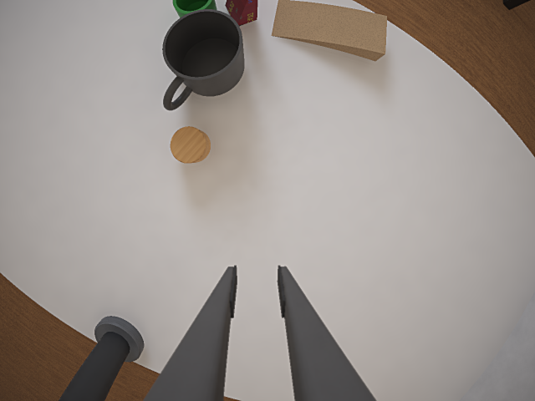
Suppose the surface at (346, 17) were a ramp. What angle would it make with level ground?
About 12°.
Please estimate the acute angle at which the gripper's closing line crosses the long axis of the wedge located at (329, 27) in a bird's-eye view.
About 9°.
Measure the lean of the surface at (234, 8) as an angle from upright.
About 16°.
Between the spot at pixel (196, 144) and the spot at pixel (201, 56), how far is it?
About 124mm.
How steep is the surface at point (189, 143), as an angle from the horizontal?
About 0°.
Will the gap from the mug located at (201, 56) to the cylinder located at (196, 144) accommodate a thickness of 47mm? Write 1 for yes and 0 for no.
0
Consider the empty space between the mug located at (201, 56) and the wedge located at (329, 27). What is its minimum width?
About 46mm.
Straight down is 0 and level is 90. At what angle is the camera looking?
About 10°.
